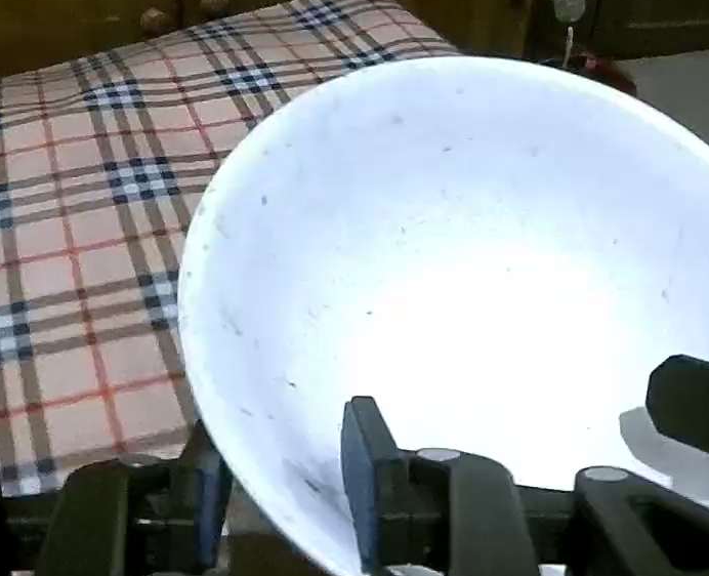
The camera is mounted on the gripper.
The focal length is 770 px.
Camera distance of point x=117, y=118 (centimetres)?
Around 48.0 cm.
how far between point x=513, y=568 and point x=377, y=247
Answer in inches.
Around 5.2 in.
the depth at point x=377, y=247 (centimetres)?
Around 20.2 cm.
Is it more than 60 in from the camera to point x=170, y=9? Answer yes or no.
No.
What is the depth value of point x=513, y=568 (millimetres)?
Around 77 mm.
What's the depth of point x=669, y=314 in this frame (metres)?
Around 0.196 m.
